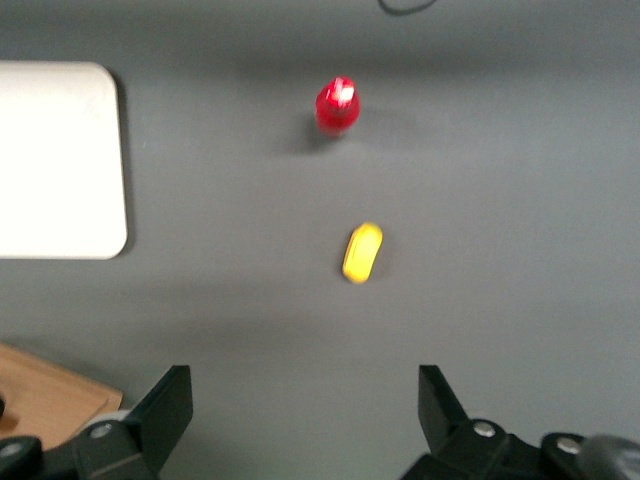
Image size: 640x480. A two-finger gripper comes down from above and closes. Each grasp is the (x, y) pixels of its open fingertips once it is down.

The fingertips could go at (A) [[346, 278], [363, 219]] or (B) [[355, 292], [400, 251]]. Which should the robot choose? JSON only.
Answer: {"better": "A", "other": "slips"}

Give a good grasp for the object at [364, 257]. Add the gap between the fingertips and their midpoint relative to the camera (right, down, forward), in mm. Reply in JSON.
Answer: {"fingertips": [[341, 243], [378, 256]], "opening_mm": 58, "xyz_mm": [51, 14, 558]}

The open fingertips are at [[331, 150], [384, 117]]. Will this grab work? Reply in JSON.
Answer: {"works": false, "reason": "misses"}

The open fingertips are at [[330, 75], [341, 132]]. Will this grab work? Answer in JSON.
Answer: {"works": true}

